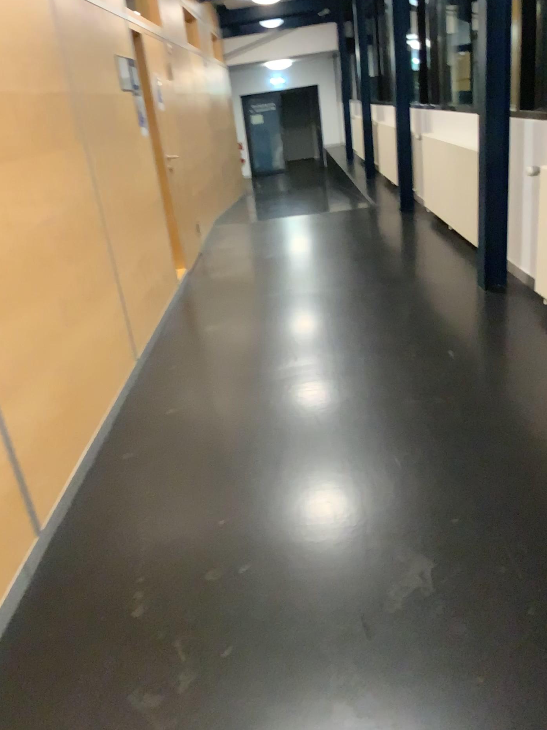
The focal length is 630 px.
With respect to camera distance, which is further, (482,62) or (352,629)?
(482,62)

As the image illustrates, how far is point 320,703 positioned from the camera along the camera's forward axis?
1577 millimetres

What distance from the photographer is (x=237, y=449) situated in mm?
2800

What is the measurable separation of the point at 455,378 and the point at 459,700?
1.84 metres

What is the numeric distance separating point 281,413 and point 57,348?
1084 millimetres

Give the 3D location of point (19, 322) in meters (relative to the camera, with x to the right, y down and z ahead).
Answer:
(-0.93, -0.16, 2.28)

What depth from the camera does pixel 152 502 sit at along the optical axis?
2.49 meters

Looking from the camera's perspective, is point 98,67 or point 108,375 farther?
point 98,67

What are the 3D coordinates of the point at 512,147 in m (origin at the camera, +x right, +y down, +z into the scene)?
(1.58, -1.43, 4.13)

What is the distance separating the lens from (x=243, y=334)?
418cm

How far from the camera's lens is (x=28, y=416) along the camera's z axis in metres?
2.31

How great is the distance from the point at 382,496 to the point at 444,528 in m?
0.28

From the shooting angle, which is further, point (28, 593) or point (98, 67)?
point (98, 67)

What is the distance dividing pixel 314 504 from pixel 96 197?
2088 mm

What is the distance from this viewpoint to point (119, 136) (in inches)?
157

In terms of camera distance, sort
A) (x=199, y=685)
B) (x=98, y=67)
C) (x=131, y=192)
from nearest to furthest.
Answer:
(x=199, y=685), (x=98, y=67), (x=131, y=192)

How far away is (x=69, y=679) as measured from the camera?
1.75 meters

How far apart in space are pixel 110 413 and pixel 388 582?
5.97ft

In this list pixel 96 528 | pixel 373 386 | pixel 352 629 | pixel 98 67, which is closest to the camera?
pixel 352 629

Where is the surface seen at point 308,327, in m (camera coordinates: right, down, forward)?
(0.23, -0.24, 4.11)

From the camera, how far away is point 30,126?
2.56 m

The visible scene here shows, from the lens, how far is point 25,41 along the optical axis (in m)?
2.59

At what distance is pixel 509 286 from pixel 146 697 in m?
3.54
